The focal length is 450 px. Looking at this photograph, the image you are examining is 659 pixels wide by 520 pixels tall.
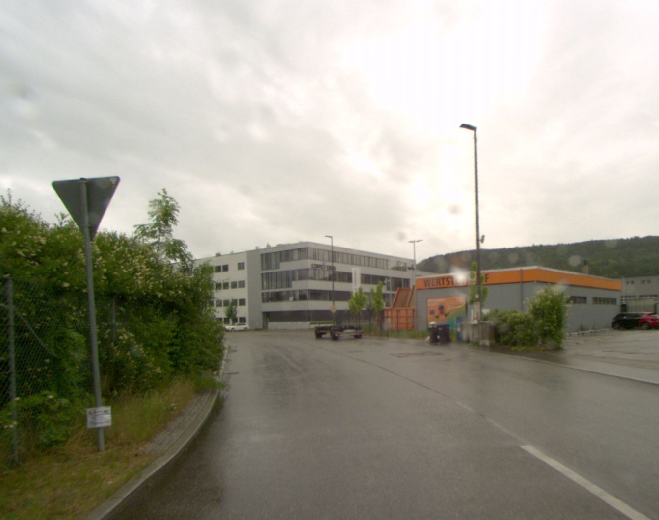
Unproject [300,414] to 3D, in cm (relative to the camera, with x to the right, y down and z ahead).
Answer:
(-48, 282, 796)

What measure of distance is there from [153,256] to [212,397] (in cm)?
357

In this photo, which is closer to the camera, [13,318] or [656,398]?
[13,318]

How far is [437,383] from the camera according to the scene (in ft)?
34.2

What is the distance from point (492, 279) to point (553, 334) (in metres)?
15.1

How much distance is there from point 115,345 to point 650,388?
9937 millimetres

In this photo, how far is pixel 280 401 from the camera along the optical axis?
9518mm

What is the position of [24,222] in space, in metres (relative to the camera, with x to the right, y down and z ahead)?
(-4.27, -0.46, 7.28)

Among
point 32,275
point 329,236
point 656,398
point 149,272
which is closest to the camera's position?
point 32,275

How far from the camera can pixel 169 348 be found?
877 cm

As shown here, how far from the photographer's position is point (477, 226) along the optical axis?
20.5 metres

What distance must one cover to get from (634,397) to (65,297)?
9333 mm

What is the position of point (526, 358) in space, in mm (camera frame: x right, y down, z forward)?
(7018, 3442, 14641)

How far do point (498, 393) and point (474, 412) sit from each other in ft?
6.39

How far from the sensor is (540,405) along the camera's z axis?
23.6 feet

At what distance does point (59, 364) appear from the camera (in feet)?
20.1

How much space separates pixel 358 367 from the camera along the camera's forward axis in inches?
597

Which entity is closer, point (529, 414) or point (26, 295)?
point (26, 295)

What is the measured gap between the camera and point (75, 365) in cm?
611

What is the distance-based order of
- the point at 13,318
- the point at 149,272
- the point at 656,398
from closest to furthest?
1. the point at 13,318
2. the point at 656,398
3. the point at 149,272

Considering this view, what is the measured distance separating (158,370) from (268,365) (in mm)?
9270

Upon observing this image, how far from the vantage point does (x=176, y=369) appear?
400 inches

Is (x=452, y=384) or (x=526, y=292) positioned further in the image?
(x=526, y=292)
